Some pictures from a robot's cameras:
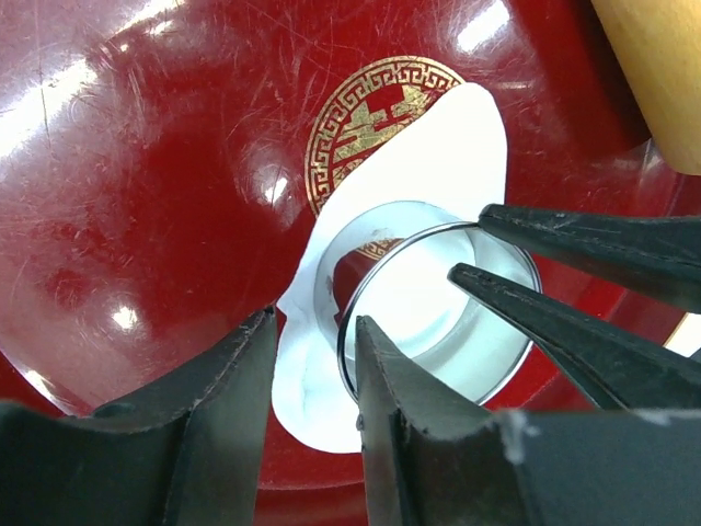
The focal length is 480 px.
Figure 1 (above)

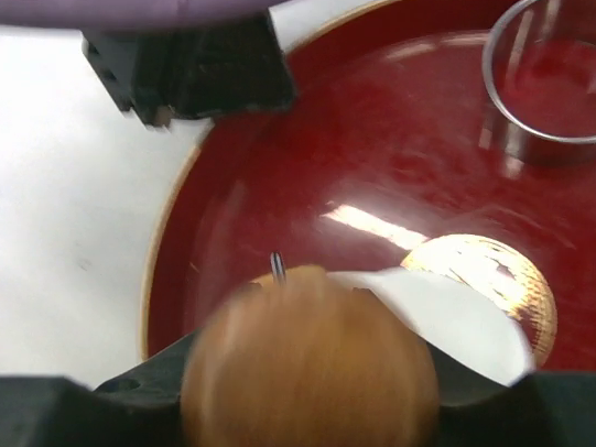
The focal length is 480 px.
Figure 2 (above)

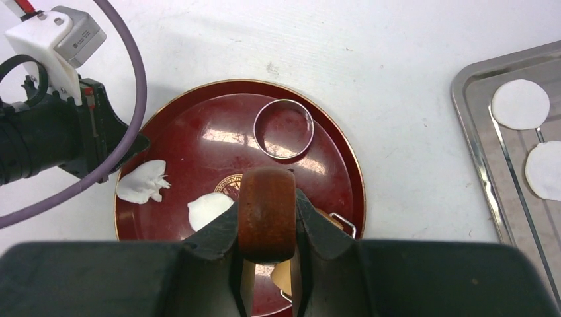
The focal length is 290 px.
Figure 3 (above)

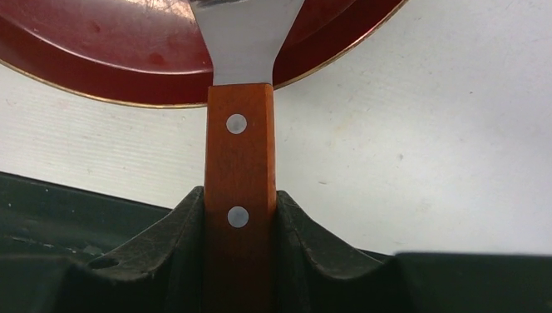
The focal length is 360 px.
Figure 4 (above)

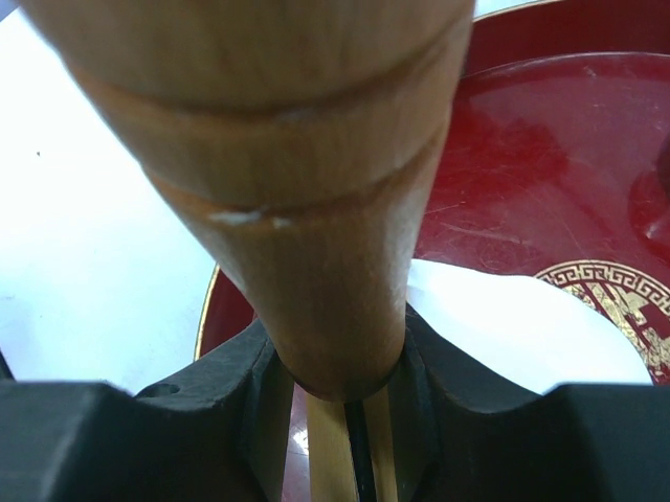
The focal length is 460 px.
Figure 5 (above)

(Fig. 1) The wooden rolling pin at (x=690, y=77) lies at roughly 16.0 centimetres from the camera.
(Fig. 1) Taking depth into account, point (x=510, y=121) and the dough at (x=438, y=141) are 3.3 centimetres apart.
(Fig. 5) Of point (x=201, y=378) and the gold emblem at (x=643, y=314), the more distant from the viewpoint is the gold emblem at (x=643, y=314).
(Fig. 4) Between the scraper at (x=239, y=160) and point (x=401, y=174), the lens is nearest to the scraper at (x=239, y=160).
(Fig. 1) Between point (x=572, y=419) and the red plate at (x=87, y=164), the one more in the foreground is point (x=572, y=419).
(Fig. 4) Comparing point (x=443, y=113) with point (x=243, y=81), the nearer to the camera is point (x=243, y=81).
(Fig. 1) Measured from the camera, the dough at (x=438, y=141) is 16.9 centimetres away.
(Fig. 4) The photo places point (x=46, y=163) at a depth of 23.9 centimetres.
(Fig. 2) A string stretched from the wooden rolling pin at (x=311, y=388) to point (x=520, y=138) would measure 18.3 centimetres.
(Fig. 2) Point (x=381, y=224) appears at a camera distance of 23.4 centimetres.
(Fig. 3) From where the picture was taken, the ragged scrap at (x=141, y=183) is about 35.5 centimetres away.
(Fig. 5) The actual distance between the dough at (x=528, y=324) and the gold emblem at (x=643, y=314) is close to 4.3 centimetres.
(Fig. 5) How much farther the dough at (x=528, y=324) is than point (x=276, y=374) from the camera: 6.9 centimetres.
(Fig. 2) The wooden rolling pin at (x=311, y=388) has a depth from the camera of 6.7 centimetres.
